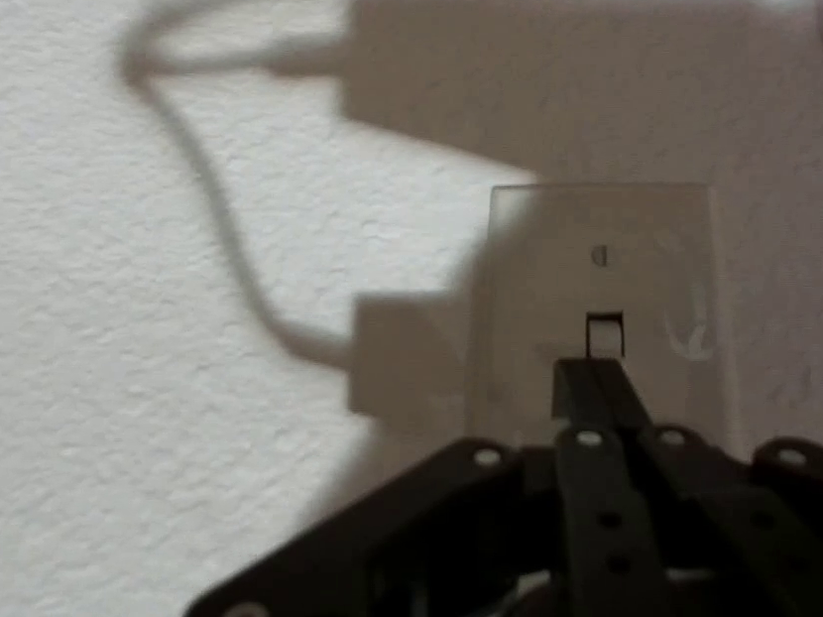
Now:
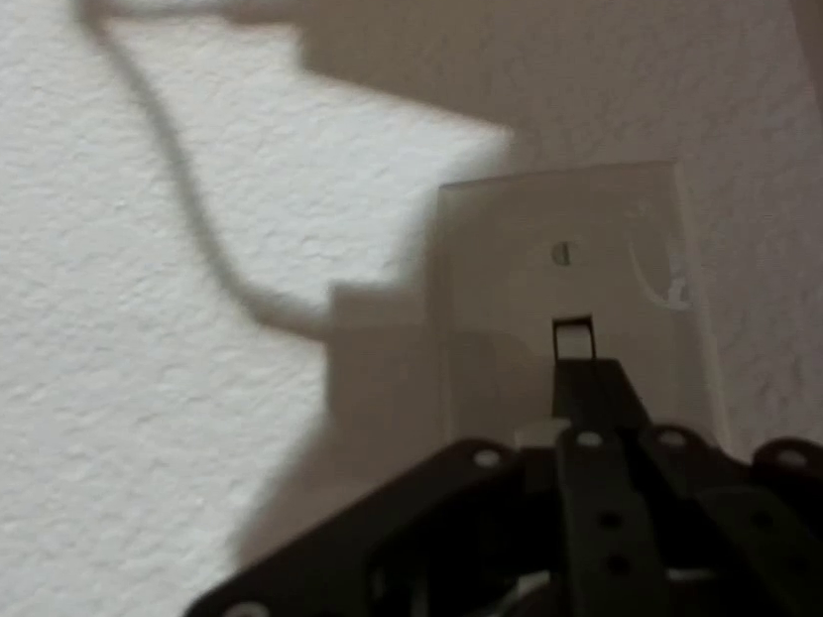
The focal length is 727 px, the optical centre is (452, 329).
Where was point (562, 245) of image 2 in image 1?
[601, 248]
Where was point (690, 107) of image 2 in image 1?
[727, 139]
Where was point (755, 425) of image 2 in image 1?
[763, 427]
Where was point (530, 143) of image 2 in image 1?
[578, 160]
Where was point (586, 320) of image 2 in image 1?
[618, 317]
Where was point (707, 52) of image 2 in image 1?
[746, 92]
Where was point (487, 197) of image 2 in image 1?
[535, 202]
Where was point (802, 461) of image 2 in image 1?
on the gripper
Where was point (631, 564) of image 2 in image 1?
on the gripper
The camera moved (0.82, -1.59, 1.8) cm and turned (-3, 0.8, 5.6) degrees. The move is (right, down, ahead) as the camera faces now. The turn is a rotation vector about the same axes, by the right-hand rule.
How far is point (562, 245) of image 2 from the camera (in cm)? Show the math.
In image 1: (601, 248)
Lens distortion: small
Without the rotation = (601, 248) rotated by (3, -0.8, -5.6) degrees = (581, 196)
Parallax in y = 196 − 245 = -49 px
Pixels from centre = 196 − 329 = -133 px
Depth = (focal length × move down − pixels from centre × move ahead) / parallax = (727 × (-1.59) − (-133) × 1.8) / (-49) = (-1155.93 − (-239.4)) / (-49) = -916.53 / (-49) = 18.7 cm
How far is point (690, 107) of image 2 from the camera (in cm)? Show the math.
In image 1: (727, 139)
Lens distortion: small
Without the rotation = (727, 139) rotated by (3, -0.8, -5.6) degrees = (698, 73)
Parallax in y = 73 − 107 = -34 px
Pixels from centre = 73 − 329 = -256 px
Depth = (focal length × move down − pixels from centre × move ahead) / parallax = (727 × (-1.59) − (-256) × 1.8) / (-34) = (-1155.93 − (-460.8)) / (-34) = -695.13 / (-34) = 20.4 cm
